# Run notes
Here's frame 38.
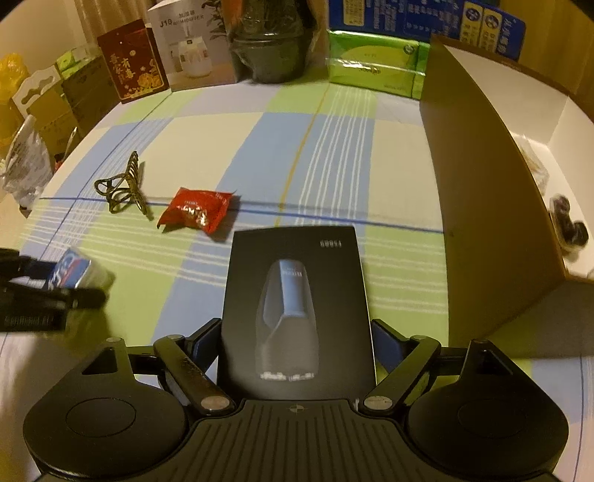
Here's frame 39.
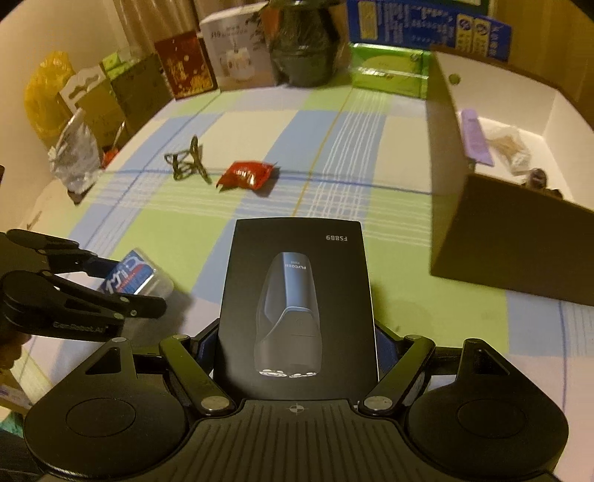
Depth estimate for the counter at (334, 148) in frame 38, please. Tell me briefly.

Maybe 286 mm.

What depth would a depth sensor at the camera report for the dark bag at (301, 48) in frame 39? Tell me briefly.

About 397 mm from the camera.

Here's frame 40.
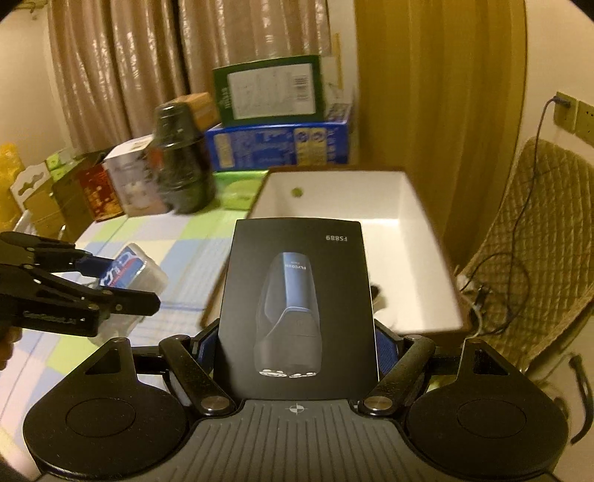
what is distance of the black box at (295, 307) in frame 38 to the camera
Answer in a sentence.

It's about 122 mm away.

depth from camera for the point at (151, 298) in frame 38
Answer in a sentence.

Its depth is about 204 mm.

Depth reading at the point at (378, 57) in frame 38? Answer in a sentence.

It's 311 mm away.

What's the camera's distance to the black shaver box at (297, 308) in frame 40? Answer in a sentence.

It's about 122 mm away.

